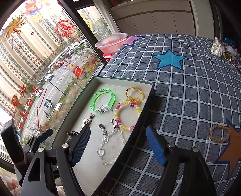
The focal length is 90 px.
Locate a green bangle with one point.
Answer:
(104,99)

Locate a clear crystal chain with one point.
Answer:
[111,146]

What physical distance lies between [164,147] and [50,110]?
96.7 cm

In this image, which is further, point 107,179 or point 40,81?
point 40,81

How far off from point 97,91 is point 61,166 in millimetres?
249

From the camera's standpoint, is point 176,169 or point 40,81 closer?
point 176,169

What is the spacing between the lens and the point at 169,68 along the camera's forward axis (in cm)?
23.7

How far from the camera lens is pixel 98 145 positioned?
20.1cm

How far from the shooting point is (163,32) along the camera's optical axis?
2.960ft

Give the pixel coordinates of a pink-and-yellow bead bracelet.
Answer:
[127, 115]

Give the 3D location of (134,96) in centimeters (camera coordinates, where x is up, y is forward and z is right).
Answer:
(1.7, 23.2, 4.3)

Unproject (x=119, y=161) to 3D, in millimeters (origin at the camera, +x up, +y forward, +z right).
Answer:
(-110, 151, 4)

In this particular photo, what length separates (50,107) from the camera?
28.67 inches

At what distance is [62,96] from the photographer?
0.838m

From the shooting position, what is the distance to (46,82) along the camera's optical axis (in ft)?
2.153

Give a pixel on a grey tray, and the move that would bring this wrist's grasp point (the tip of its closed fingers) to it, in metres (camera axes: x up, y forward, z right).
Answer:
[96,80], offset (0.117, 0.187, -0.077)

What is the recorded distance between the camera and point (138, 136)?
0.593 feet

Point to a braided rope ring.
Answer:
(220, 132)

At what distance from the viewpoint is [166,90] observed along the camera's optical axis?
0.676ft

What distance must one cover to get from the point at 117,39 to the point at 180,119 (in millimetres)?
1212

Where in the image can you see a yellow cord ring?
(135, 94)

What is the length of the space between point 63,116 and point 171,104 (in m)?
0.993

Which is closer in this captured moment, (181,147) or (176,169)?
(176,169)
